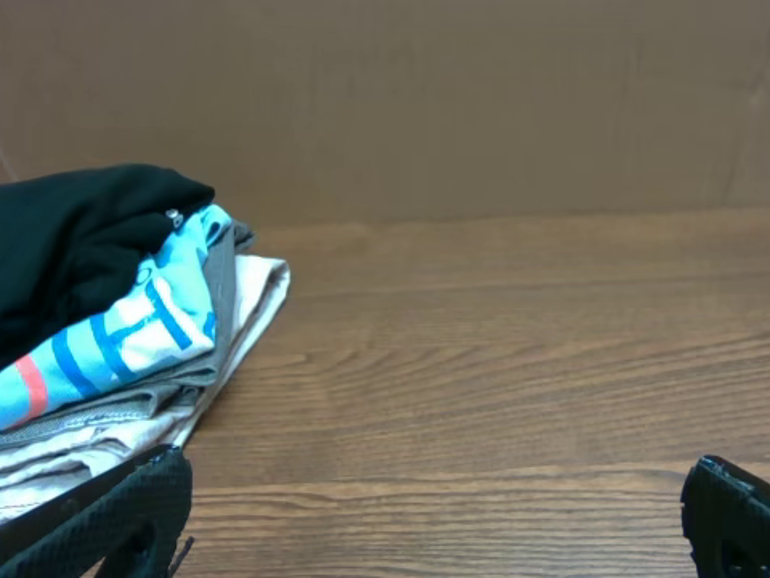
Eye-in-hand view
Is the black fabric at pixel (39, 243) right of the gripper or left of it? Left.
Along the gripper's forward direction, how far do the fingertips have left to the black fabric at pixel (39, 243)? Roughly 22.5 centimetres.
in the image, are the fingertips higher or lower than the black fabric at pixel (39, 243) Lower.
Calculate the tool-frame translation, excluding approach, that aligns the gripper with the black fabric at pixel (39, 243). 24.7 centimetres to the left, then 4.1 centimetres down.
